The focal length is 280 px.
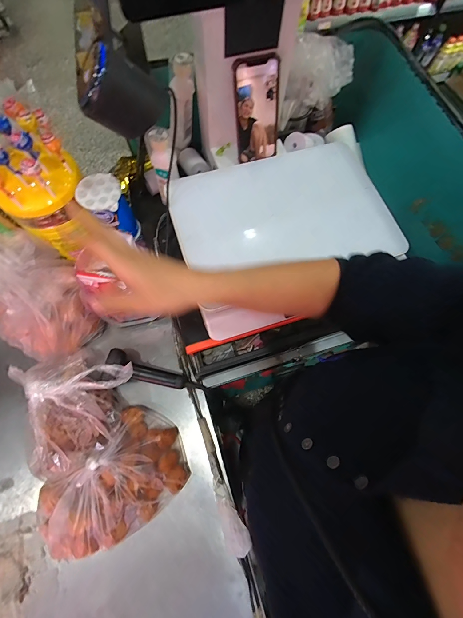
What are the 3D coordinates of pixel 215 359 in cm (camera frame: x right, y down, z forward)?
(-3.1, 9.8, 54.3)

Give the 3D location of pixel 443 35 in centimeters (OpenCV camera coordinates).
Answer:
(137.8, -177.6, 182.7)

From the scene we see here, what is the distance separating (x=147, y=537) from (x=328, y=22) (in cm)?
238.0

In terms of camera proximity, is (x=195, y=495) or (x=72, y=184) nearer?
(x=72, y=184)

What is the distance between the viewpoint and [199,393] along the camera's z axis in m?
0.57

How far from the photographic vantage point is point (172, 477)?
48.8 cm

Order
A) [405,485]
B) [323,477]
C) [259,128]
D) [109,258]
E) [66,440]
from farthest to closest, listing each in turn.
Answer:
[259,128]
[66,440]
[109,258]
[323,477]
[405,485]

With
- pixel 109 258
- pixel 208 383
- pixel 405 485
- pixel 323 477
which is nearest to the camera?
pixel 405 485

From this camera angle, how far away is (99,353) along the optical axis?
1.954 feet

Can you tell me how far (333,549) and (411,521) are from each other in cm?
5.4

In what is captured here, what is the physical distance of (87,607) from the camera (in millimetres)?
459

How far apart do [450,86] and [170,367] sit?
1.65 m

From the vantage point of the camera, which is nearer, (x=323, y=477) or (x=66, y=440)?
(x=323, y=477)

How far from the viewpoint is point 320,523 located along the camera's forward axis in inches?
8.09

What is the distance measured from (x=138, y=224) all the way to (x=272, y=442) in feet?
1.53

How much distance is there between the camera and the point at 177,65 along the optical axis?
0.46 metres

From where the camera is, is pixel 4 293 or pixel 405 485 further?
pixel 4 293

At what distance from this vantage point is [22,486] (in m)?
0.52

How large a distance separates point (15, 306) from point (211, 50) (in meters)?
0.49

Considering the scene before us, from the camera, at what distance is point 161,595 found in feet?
1.55

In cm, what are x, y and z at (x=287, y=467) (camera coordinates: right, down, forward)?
(5.2, 14.7, 26.2)

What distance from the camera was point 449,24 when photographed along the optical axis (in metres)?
1.76

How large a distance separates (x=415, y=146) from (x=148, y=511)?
822mm
